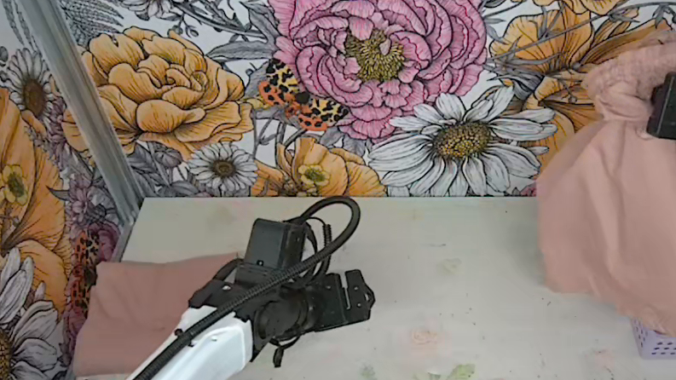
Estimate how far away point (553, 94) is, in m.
1.097
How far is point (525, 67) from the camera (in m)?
1.065
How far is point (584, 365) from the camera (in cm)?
102.0
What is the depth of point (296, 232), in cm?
71.3
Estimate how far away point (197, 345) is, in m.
0.565
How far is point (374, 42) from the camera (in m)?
1.028
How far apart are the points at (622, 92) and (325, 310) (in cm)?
43.1
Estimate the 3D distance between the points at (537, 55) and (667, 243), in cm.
45.3
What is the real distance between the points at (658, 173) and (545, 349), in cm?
38.9
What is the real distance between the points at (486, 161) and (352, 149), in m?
0.249
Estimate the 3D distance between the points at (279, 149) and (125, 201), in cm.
31.7
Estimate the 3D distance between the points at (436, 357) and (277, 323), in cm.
41.5
